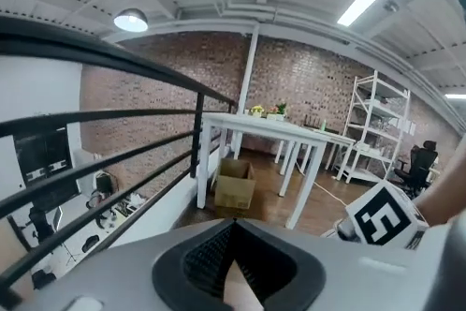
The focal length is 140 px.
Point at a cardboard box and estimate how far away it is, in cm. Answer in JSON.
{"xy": [235, 185], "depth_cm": 104.8}
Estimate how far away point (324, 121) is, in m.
2.31
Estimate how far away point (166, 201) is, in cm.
92.4
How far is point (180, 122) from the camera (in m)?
2.77
